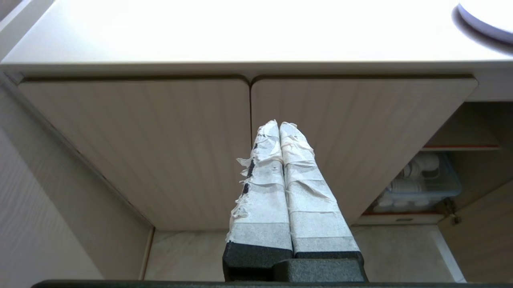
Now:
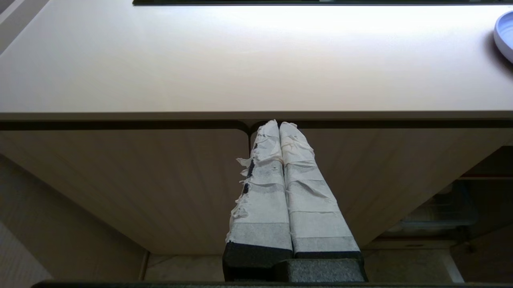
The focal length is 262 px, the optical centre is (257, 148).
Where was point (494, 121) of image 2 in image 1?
[457, 73]
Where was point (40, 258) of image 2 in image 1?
[61, 213]
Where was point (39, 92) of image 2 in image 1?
[72, 49]
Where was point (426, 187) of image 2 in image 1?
[407, 145]
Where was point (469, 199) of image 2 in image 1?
[454, 173]
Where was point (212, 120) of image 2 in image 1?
[218, 70]
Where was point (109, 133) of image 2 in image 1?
[131, 84]
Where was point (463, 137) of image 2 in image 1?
[432, 89]
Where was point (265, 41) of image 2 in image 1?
[263, 10]
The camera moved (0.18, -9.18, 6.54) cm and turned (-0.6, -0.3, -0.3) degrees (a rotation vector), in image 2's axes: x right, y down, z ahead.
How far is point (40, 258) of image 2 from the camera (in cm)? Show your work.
Same point in image 1: (61, 213)
Lens distortion: small
Corrected for the turn = (61, 213) rotated by (0.6, 0.3, 0.3) degrees = (63, 209)
Disparity in y = 209 - 258 = -49 px
Pixels from centre = 209 - 148 = 61 px
Depth = (focal length * move down - pixels from centre * move ahead) / disparity = (262 * (-9.18) - 61 * 6.54) / (-49) = (-2405.16 - 398.94) / (-49) = -2804.1 / (-49) = 57.2 cm
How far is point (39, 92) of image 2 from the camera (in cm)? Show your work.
Same point in image 1: (72, 49)
Lens distortion: small
Corrected for the turn = (72, 49) rotated by (0.6, 0.3, 0.3) degrees = (74, 45)
Disparity in y = 45 - 92 = -47 px
Pixels from centre = 45 - 148 = -103 px
Depth = (focal length * move down - pixels from centre * move ahead) / disparity = (262 * (-9.18) - (-103) * 6.54) / (-47) = (-2405.16 - (-673.62)) / (-47) = -1731.54 / (-47) = 36.8 cm
